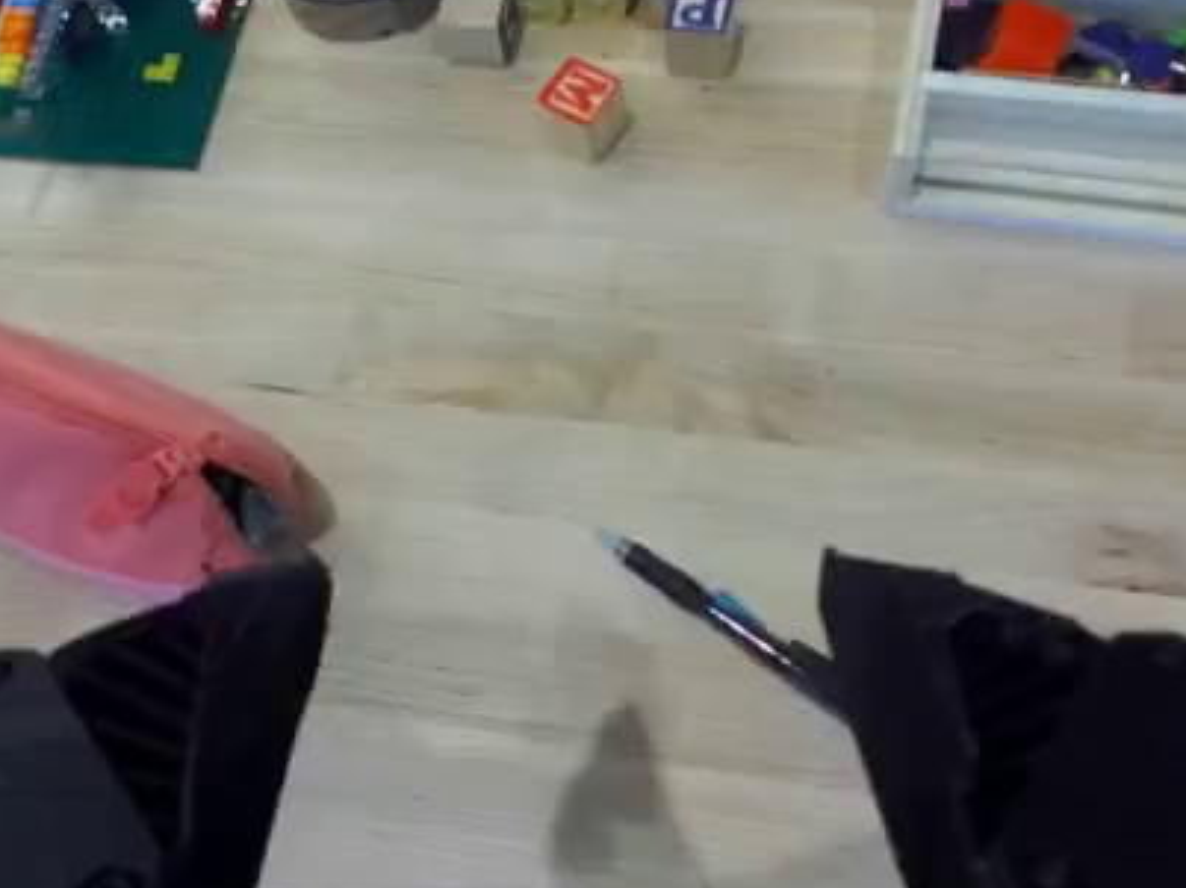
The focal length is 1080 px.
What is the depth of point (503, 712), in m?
0.430
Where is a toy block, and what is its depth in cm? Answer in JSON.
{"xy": [576, 92], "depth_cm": 48.4}
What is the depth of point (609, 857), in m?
0.408
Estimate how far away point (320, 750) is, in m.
0.435
